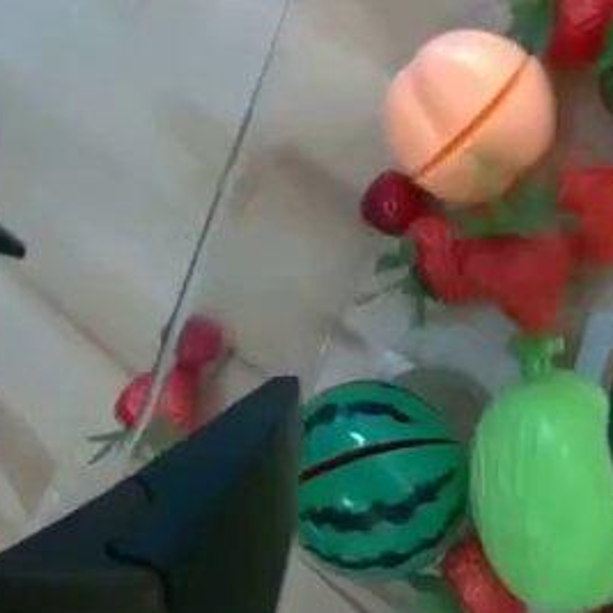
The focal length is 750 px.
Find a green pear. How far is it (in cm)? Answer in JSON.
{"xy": [549, 492], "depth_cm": 21.3}
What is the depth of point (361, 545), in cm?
22.0
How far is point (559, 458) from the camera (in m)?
0.217
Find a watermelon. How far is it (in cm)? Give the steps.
Position in the image: (375, 480)
Endpoints: (383, 382), (383, 572)
Apparent size = 572 - 382 = 190 px
Physical size ~ 5.8 cm
Depth = focal length * physical size / apparent size = 750 * 5.8 / 190 = 22.9 cm
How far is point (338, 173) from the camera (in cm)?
29.2
